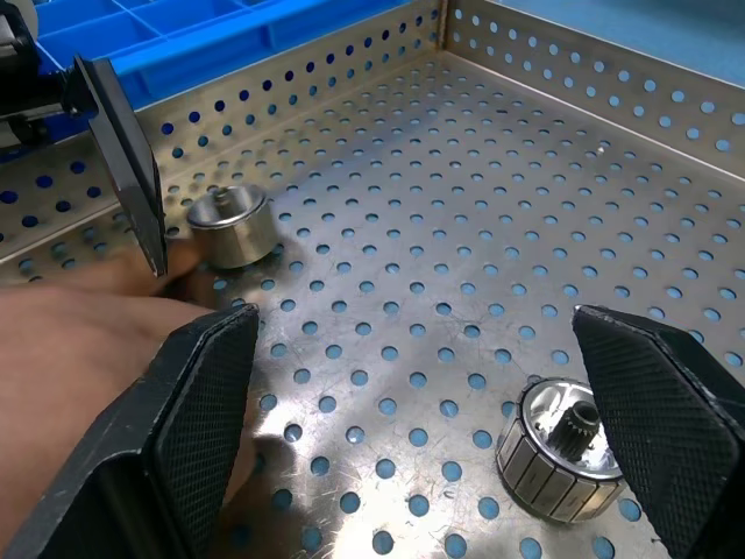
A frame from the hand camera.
Is the roller small enough across to fit a 2 centimetres opening? (yes/no)
No.
